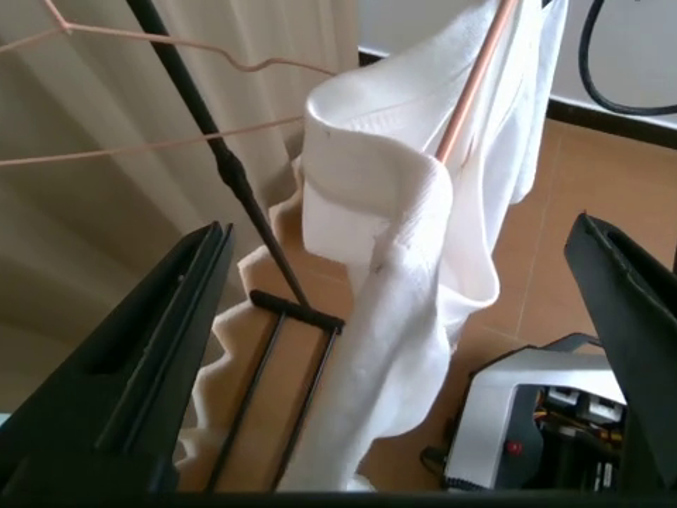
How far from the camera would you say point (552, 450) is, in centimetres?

Around 103.5 centimetres

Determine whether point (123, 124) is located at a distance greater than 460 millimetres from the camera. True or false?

True

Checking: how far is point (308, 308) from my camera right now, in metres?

Around 1.303 metres

